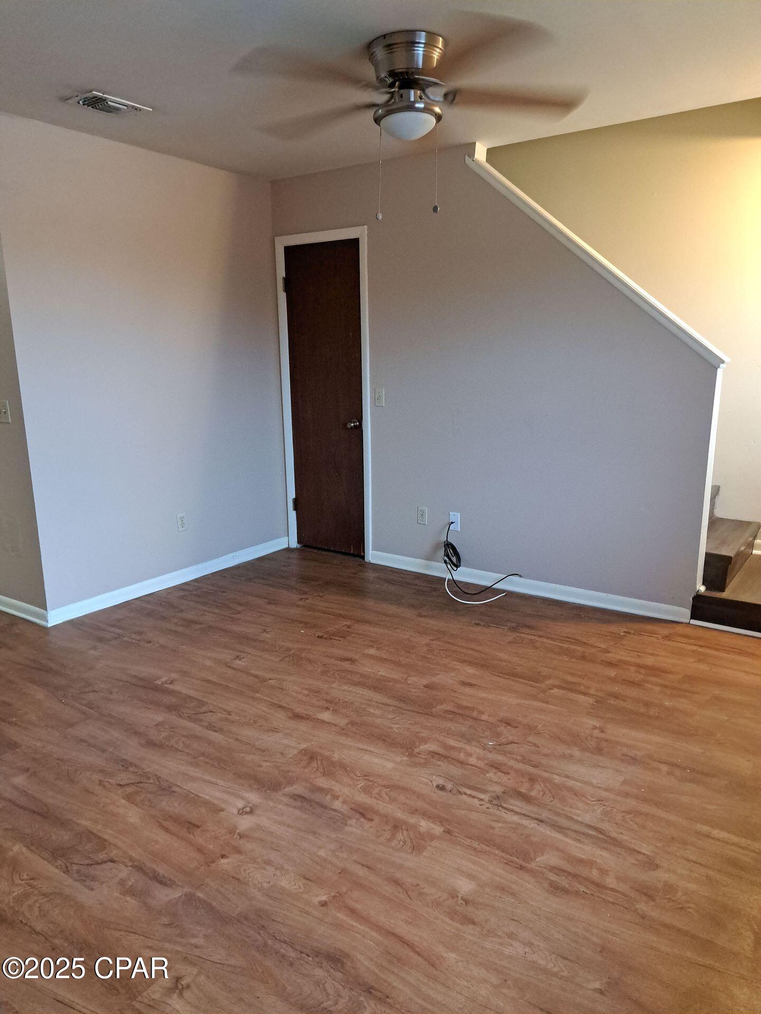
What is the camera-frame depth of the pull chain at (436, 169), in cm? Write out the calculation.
Edges: (435, 125), (435, 214)
Actual size parallel to the image plane ≈ 32.8 cm
Apparent size = 214 − 125 = 89 px
Focal length ≈ 700 px
Distance from the camera = focal length × actual size ÷ apparent size = 700 × 32.8 ÷ 89 = 258.0 cm
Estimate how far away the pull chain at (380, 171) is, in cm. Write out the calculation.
Edges: (379, 127), (379, 221)
Actual size parallel to the image plane ≈ 36.1 cm
Apparent size = 221 − 127 = 94 px
Distance from the camera = focal length × actual size ÷ apparent size = 700 × 36.1 ÷ 94 = 268.8 cm
